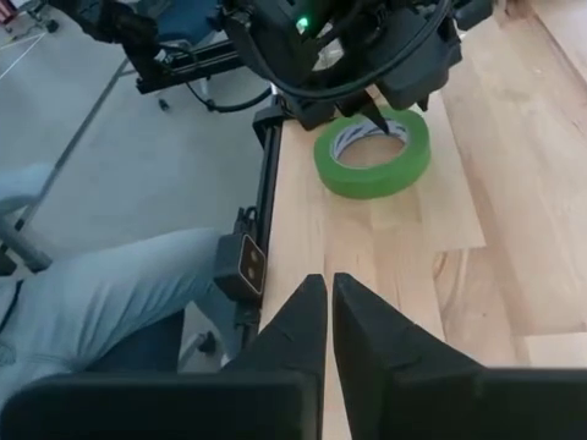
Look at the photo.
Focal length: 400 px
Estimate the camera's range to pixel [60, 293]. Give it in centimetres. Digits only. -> 68.8
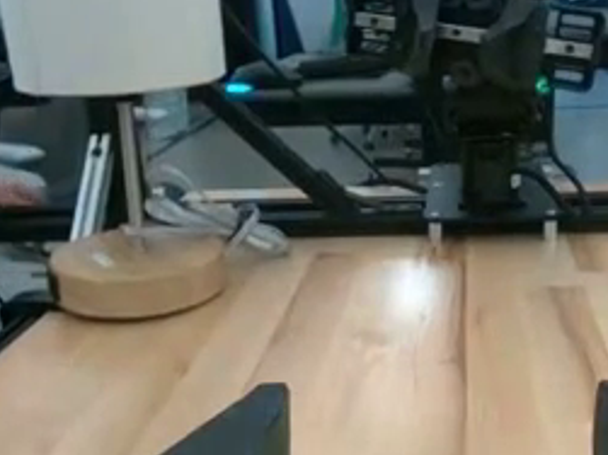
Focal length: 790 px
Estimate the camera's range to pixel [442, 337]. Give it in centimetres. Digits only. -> 54.4
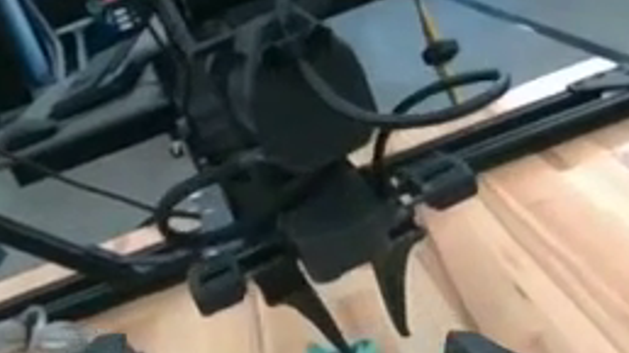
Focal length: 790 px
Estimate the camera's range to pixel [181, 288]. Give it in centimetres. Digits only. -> 74.3
